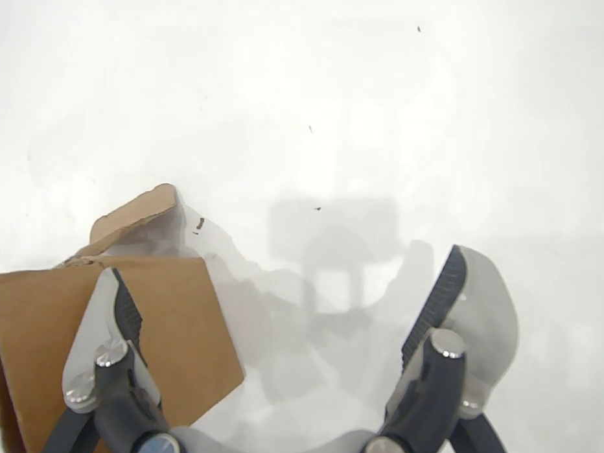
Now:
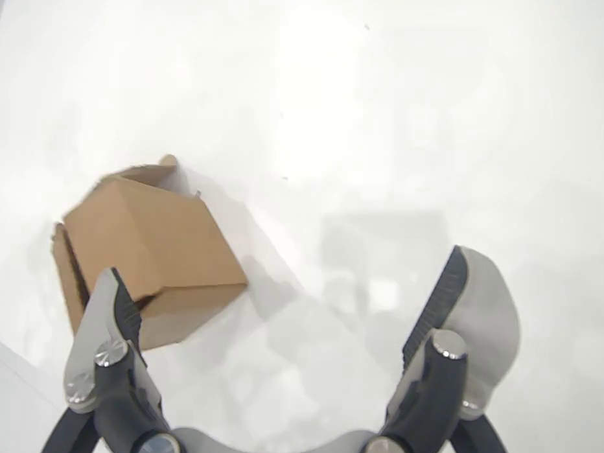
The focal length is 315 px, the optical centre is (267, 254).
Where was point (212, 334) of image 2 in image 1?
[231, 392]
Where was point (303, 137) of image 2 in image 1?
[344, 152]
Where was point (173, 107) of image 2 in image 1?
[166, 105]
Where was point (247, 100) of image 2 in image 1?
[267, 102]
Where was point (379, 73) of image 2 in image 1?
[439, 80]
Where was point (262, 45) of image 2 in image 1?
[284, 35]
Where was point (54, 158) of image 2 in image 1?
[4, 162]
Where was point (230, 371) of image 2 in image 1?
[257, 437]
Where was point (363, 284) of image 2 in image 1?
hidden
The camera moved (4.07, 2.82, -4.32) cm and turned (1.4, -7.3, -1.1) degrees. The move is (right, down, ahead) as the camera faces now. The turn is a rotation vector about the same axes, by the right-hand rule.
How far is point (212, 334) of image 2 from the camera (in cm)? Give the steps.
Same point in image 1: (231, 392)
Lens distortion: small
Without the rotation = (231, 392) rotated by (-1.4, 7.3, 1.1) degrees = (268, 400)
Parallax in y = 400 - 334 = 66 px
Pixels from centre = 400 - 254 = 146 px
Depth = (focal length * move down - pixels from centre * move ahead) / parallax = (315 * 2.82 - 146 * (-4.32)) / 66 = (888.3 - (-630.72)) / 66 = 1519.02 / 66 = 23.0 cm
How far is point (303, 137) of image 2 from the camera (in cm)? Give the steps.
Same point in image 1: (344, 152)
Lens distortion: small
Without the rotation = (344, 152) rotated by (-1.4, 7.3, 1.1) degrees = (389, 158)
Parallax in x = 389 - 303 = 86 px
Pixels from centre = 389 - 267 = 122 px
Depth = (focal length * move right - pixels from centre * move ahead) / parallax = (315 * 4.07 - 122 * (-4.32)) / 86 = (1282.05 - (-527.04)) / 86 = 1809.09 / 86 = 21.0 cm
